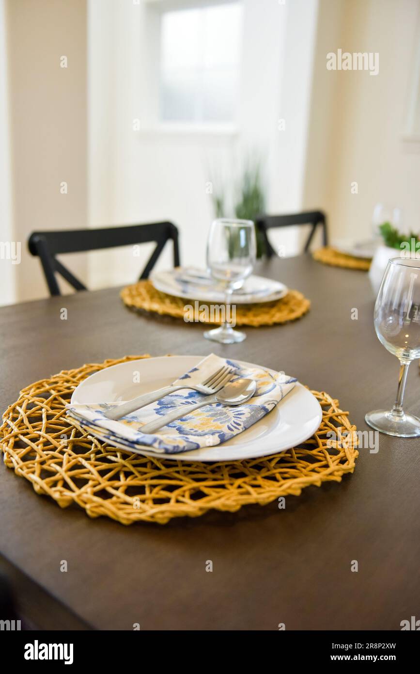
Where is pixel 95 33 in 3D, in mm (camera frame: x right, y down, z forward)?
(-855, -2261, 4230)

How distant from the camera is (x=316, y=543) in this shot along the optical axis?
482 millimetres

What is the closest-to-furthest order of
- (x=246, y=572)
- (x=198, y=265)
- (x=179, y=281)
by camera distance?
(x=246, y=572) < (x=179, y=281) < (x=198, y=265)

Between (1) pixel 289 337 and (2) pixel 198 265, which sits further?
(2) pixel 198 265

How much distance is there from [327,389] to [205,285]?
1.78 ft

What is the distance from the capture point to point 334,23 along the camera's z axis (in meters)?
3.48

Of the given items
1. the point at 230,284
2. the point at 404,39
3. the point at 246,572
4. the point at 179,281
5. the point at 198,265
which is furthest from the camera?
the point at 198,265

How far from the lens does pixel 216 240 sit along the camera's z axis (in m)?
1.03

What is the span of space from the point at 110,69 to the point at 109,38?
21 cm

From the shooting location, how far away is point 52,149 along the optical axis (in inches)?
106

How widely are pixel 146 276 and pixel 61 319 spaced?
2.02ft

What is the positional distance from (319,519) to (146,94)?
4.44 m

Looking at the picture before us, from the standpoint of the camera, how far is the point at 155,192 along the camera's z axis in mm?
4504

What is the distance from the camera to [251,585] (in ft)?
1.41

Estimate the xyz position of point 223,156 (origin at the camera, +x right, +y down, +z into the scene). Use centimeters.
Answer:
(10, -130, 408)

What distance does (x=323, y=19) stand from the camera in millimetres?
3379

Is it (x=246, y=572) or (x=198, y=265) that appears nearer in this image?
(x=246, y=572)

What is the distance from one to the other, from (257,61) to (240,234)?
3.22 metres

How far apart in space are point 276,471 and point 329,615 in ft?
0.54

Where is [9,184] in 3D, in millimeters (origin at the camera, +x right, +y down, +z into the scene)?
(-911, -693, 2584)

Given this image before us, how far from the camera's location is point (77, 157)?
2.79 m

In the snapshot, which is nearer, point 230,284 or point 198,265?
point 230,284
